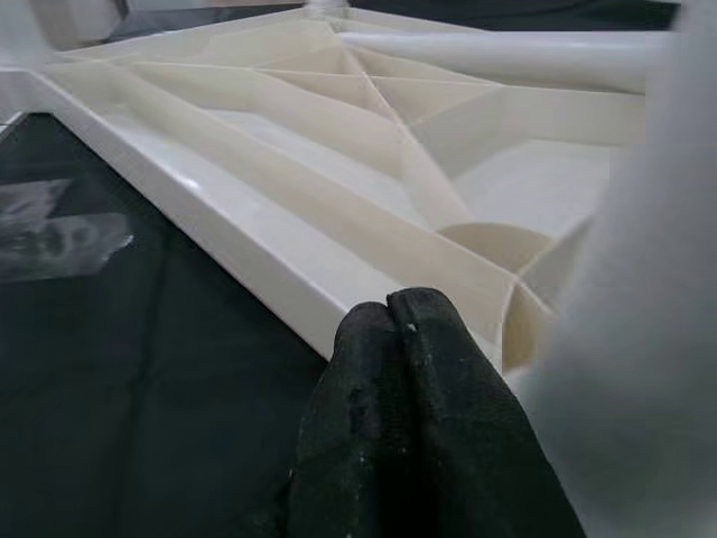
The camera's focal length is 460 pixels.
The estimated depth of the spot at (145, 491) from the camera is 0.15 m.
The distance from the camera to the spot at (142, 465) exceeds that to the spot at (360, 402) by 0.09 m.
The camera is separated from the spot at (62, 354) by 0.19 m.
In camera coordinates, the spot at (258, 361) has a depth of 0.19 m.
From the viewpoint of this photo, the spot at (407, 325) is 0.08 m away.
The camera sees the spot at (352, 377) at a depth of 0.07 m.
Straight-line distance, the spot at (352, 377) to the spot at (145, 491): 0.12 m.
